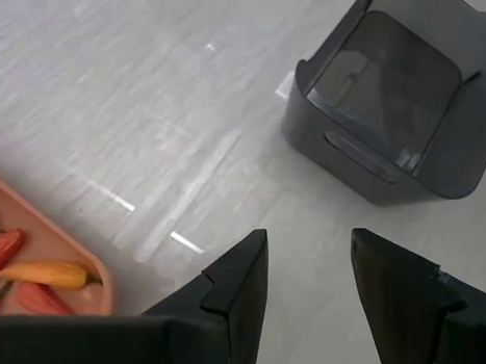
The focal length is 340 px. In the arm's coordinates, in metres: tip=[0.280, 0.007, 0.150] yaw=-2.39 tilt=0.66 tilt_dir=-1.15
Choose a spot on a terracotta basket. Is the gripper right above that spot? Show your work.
Terracotta basket: at (51, 244)
Spot straight below the gripper: (241, 269)
Error right in the image ≈ -0.131 m
Error up in the image ≈ 0.015 m
Image right, in the arm's axes = (cos(yaw), sin(yaw)) = (cos(-2.39), sin(-2.39)) = (-0.731, -0.683)
Image up, in the arm's axes = (-sin(yaw), cos(yaw)) = (0.683, -0.731)
Move = error right * image right + error up * image up = -0.131 * (-0.731, -0.683) + 0.015 * (0.683, -0.731) = (0.106, 0.079) m
New position = tip + move = (0.280, 0.007) + (0.106, 0.079) = (0.386, 0.086) m
Length of the move = sqrt(0.106^2 + 0.079^2) = 0.132 m
Lined up (within 0.02 m)? 0.132 >= 0.02, so no
